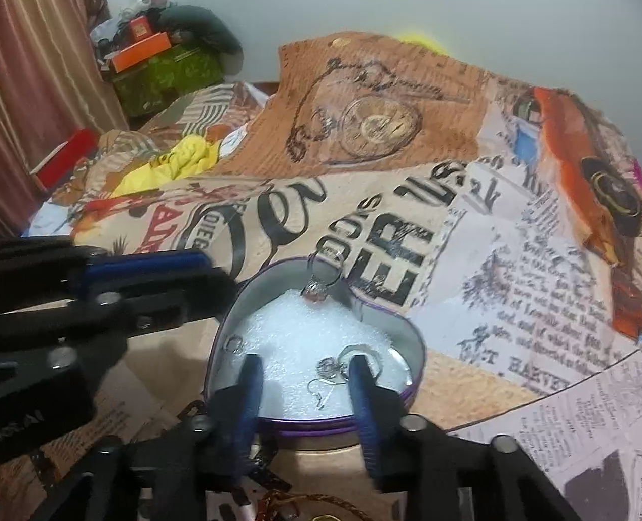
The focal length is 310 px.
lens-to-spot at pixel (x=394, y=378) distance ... 13 centimetres
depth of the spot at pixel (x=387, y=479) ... 6 centimetres
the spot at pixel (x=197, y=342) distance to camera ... 18 centimetres
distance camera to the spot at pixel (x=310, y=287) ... 17 centimetres
